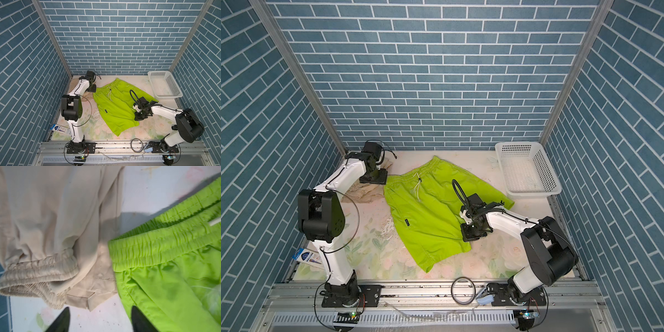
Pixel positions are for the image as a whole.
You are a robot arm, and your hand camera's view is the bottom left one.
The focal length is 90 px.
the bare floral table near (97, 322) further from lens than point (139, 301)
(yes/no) yes
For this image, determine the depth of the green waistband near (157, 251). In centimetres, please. 16 cm
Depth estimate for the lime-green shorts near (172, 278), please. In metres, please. 0.16 m
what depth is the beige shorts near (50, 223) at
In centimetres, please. 16 cm
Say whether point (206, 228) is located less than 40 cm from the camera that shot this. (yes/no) yes
